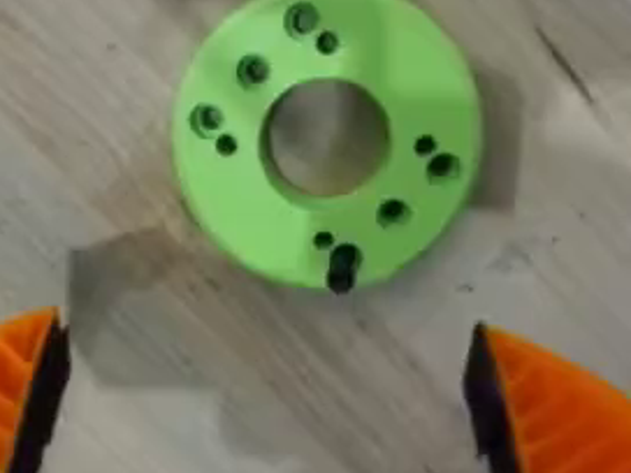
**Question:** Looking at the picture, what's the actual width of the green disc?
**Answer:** Approximately 8.7 cm

